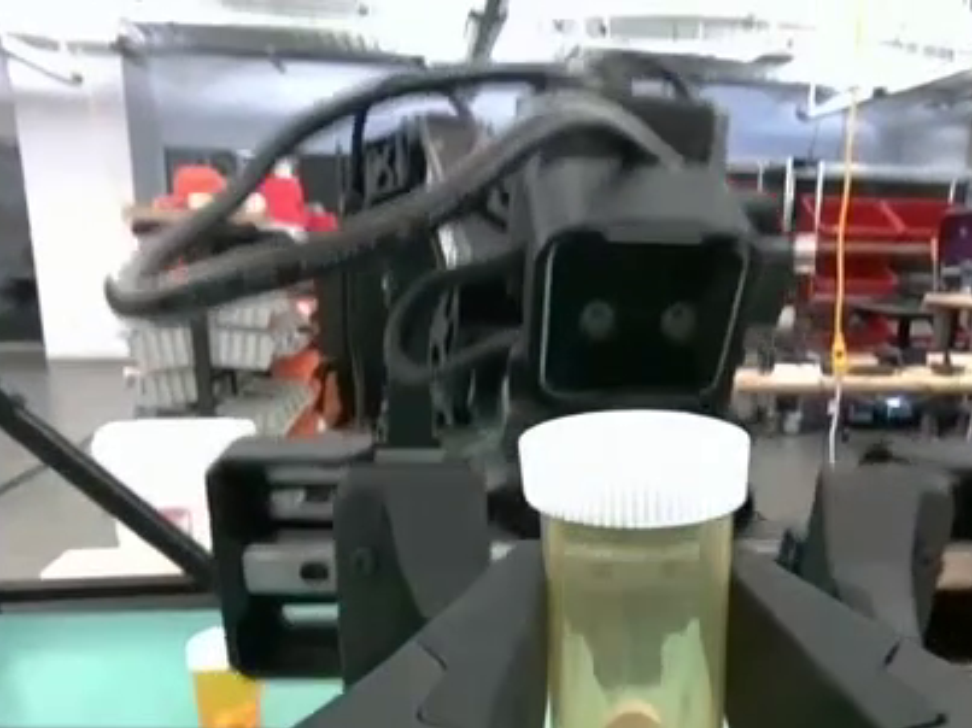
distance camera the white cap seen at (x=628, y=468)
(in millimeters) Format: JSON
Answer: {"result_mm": 83}
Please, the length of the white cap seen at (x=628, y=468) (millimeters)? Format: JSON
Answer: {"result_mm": 24}
